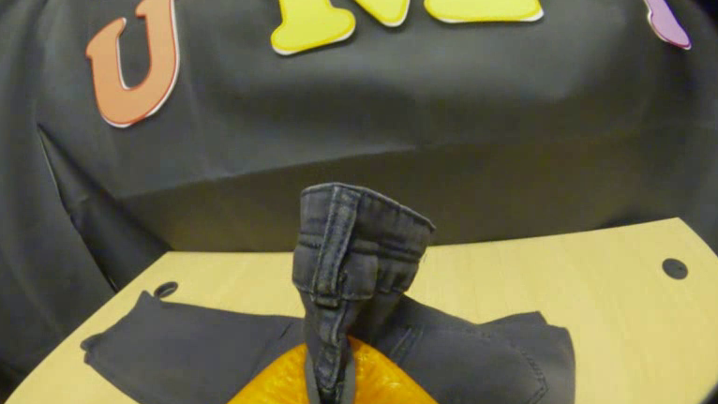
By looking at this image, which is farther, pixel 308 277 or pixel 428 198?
pixel 428 198

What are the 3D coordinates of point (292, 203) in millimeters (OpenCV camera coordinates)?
(-104, 3, 465)

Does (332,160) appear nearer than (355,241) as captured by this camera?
No

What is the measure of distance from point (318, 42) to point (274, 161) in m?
0.21

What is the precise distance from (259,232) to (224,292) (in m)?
0.14

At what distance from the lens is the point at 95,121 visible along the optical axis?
41.7cm

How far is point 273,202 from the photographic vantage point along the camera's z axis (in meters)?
0.47

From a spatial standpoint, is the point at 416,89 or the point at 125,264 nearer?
the point at 416,89

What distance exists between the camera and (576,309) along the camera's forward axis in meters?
0.25

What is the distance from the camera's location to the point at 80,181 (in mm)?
449

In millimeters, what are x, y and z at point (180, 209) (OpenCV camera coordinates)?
(-342, 12, 506)

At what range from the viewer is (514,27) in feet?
0.91

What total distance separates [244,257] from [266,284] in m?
0.12

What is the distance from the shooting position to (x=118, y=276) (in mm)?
554

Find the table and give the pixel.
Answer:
(587, 287)

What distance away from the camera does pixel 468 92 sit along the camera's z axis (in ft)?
1.09

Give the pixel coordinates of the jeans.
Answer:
[194, 357]

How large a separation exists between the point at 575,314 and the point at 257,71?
1.744 feet

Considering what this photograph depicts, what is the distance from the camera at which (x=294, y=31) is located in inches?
13.37
